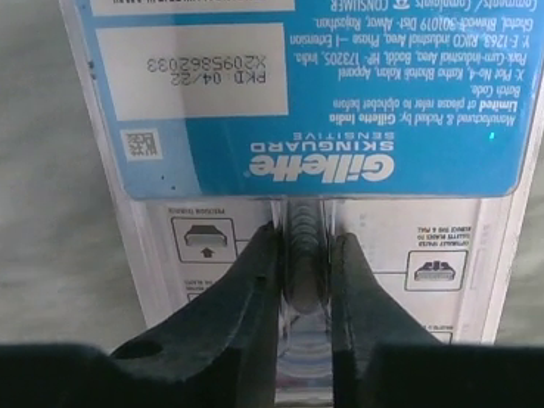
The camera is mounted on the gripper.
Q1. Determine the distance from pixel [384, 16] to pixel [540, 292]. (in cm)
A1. 11.5 cm

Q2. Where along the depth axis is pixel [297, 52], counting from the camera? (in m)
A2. 0.098 m

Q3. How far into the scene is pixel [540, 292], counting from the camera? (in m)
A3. 0.170 m

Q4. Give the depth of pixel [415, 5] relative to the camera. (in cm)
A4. 9.1 cm

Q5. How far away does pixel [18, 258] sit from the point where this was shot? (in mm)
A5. 172 mm

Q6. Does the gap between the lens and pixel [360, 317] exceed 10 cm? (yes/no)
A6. No

